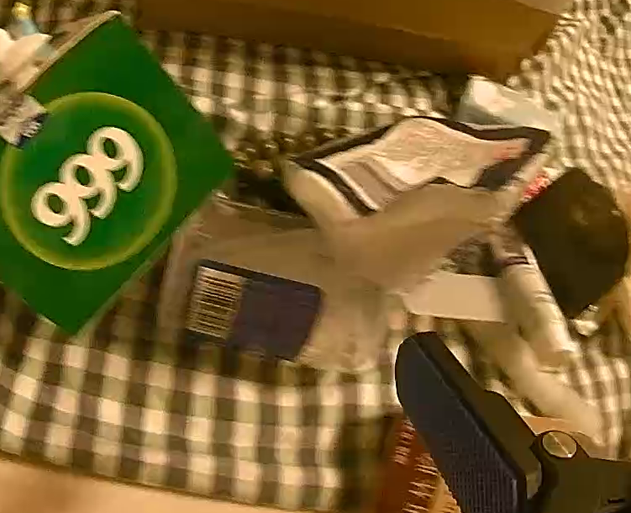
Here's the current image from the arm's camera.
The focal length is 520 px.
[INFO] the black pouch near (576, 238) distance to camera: 249 millimetres.
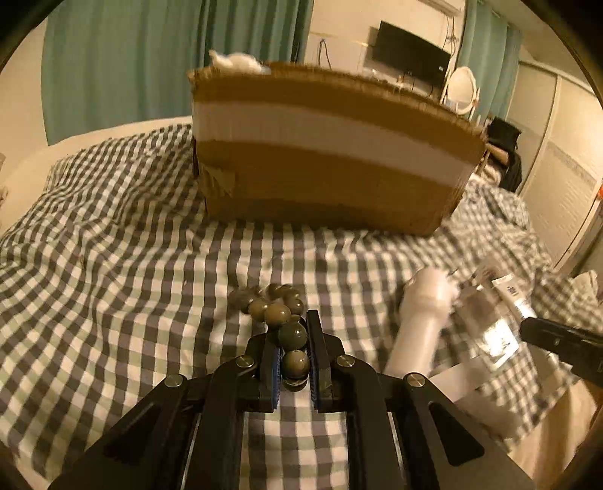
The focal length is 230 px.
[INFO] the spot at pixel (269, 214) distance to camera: 211 millimetres.
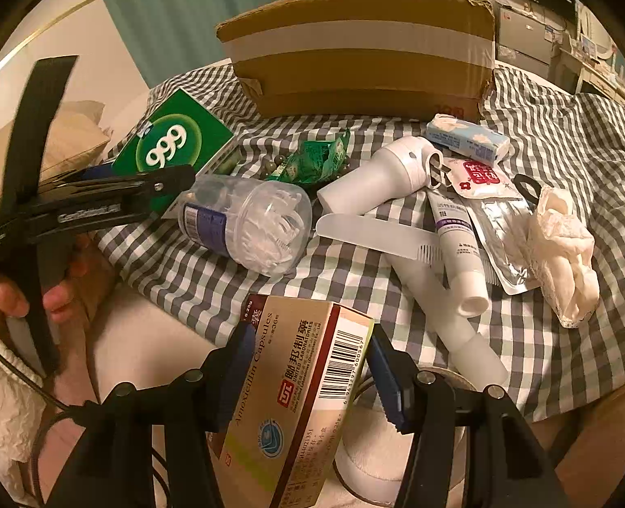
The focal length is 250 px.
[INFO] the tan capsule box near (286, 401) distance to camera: 81 millimetres.
